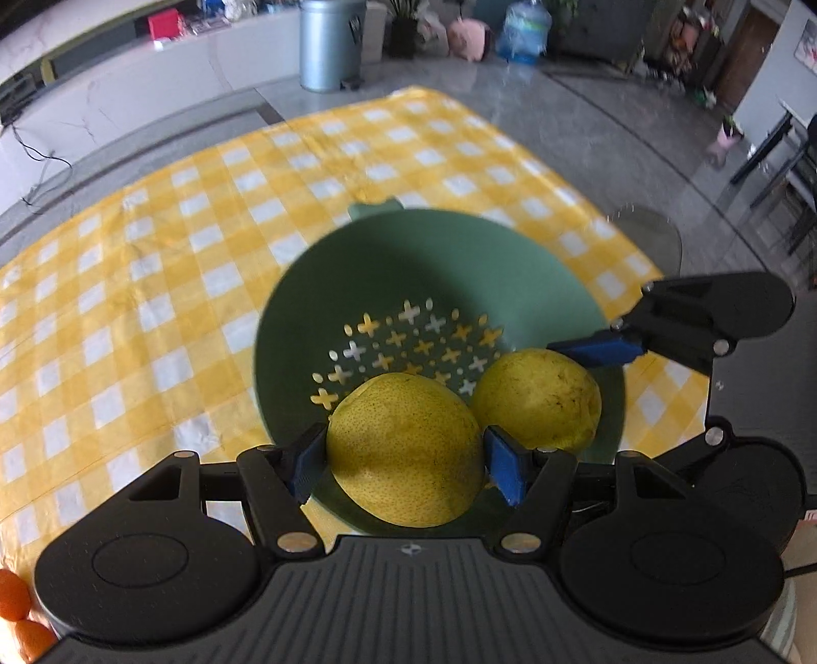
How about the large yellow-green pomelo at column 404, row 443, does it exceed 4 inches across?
no
